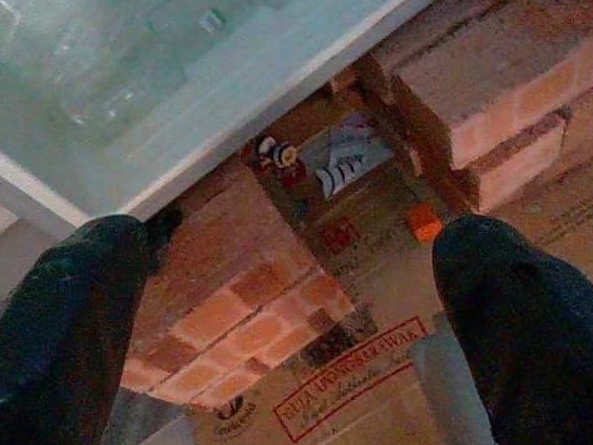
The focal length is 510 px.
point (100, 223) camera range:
3.6 inches
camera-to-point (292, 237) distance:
16.9 inches
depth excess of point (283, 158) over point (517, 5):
9.1 inches
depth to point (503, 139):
17.5 inches
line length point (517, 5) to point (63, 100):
16.2 inches
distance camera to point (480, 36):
17.5 inches
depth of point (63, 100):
17.6 inches
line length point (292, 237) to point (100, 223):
13.3 inches
